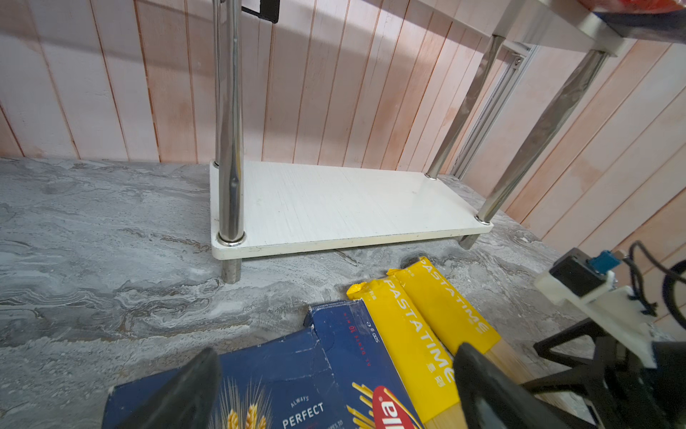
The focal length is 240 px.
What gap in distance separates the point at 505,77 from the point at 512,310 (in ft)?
2.065

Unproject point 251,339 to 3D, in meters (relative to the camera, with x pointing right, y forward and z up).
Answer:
(-0.090, 0.251, -0.117)

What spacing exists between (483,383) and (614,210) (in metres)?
0.731

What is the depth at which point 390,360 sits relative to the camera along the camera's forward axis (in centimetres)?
23.4

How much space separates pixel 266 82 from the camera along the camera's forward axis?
0.475 m

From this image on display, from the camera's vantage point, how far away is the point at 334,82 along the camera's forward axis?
52.4 cm

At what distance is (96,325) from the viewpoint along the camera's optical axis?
8.88 inches

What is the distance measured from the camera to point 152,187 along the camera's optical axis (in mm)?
392

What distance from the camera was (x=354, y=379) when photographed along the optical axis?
0.693 feet

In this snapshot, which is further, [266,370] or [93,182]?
[93,182]

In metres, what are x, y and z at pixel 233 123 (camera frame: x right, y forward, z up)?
(-0.085, 0.195, 0.073)

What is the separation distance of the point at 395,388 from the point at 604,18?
40.2 centimetres

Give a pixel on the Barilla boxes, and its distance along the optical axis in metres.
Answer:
(282, 364), 0.175 metres

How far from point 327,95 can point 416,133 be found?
0.302 metres

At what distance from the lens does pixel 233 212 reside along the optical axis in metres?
0.239

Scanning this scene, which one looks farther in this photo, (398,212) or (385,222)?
(398,212)

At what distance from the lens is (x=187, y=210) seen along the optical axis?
0.373 meters
